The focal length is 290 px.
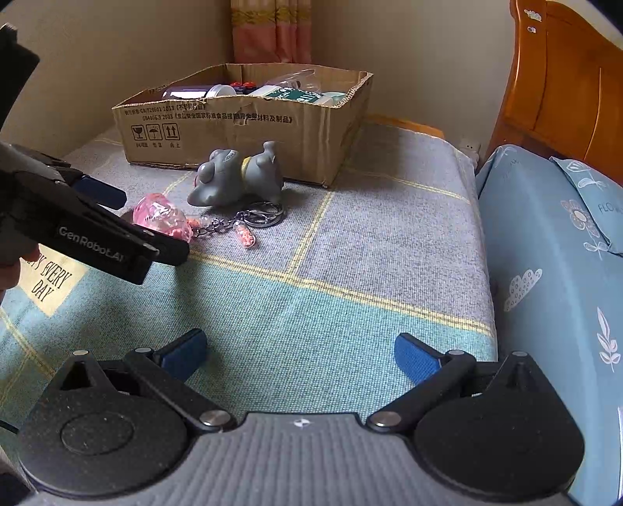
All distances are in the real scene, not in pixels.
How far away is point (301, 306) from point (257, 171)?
11.0 centimetres

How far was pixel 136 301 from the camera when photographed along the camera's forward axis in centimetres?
16.8

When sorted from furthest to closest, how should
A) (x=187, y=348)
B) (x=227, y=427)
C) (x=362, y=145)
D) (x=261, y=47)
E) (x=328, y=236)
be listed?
1. (x=261, y=47)
2. (x=362, y=145)
3. (x=328, y=236)
4. (x=187, y=348)
5. (x=227, y=427)

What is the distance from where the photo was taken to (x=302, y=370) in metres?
0.143

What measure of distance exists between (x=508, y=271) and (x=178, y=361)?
693 millimetres

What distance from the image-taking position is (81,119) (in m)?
0.380

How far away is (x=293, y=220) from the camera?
22.3 cm

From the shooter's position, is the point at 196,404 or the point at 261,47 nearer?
the point at 196,404

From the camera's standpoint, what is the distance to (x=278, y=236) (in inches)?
8.28

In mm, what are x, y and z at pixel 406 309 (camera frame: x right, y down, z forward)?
(65, 26, 169)

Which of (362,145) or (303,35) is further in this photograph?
(303,35)

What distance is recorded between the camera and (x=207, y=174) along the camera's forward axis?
0.204 meters

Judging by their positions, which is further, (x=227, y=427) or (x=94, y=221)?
(x=94, y=221)

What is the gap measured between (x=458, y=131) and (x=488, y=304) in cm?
107.0

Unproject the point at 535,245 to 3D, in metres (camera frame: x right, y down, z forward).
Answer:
(0.488, -0.044, 0.455)

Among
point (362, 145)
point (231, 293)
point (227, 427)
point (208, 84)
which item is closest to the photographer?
point (227, 427)

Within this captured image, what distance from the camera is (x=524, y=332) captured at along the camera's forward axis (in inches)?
16.46

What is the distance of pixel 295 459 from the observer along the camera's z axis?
0.045 meters

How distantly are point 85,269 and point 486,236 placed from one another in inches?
35.47

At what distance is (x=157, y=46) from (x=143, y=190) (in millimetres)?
524

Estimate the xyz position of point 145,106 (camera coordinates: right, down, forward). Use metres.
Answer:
(-0.158, -0.162, 0.229)

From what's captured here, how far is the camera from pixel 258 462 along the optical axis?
44mm

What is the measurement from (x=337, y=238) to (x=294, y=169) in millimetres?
80
